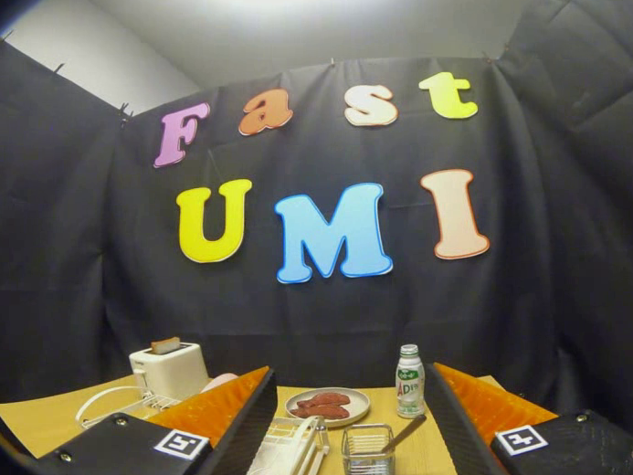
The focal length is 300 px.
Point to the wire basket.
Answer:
[368,455]

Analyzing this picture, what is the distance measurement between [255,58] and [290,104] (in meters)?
1.277

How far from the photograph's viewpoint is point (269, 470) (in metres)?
0.324

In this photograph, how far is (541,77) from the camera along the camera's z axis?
0.654m

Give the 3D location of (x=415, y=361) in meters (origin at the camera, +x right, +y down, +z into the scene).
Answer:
(0.186, 0.275, 0.510)

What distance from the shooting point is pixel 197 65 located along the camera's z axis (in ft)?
6.321

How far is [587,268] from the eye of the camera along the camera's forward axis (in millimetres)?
537

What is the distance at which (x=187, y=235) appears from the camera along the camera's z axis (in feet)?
3.402

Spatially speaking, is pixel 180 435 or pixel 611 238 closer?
pixel 180 435

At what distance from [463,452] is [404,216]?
82.5 cm

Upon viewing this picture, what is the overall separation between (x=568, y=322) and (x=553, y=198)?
16.60 inches

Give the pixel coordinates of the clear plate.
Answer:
[272,473]

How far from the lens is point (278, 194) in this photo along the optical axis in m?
0.996

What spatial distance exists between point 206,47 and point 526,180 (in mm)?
2358

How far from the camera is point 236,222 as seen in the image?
3.294 feet

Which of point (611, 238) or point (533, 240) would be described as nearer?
point (611, 238)

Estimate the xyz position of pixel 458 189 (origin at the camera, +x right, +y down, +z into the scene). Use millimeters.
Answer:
(419, -171, 816)

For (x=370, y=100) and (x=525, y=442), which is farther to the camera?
(x=370, y=100)

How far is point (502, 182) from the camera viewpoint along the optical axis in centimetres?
77.8
